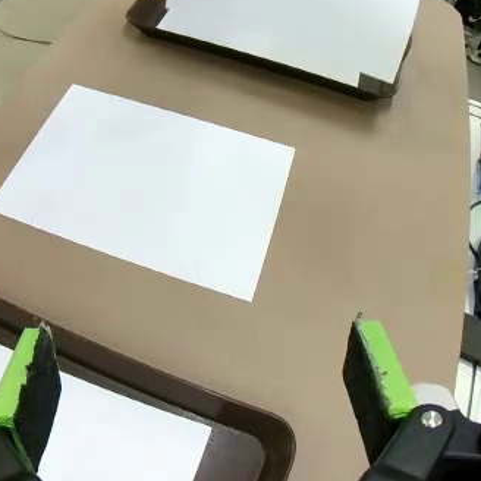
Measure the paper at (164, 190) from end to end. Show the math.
Physical span ≈ 29.3 cm
Edge pixels: (28, 147), (273, 225)
Apparent span = sqrt((273 - 28)^2 + (225 - 147)^2) = 257 px
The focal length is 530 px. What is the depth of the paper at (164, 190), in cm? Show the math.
Depth = focal length * physical span / apparent span = 530 * 29.3 / 257 = 60.4 cm
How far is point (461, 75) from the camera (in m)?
0.749
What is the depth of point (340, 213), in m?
0.576
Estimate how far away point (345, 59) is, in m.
0.621
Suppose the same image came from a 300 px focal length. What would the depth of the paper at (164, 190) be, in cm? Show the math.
Depth = focal length * physical span / apparent span = 300 * 29.3 / 257 = 34.2 cm
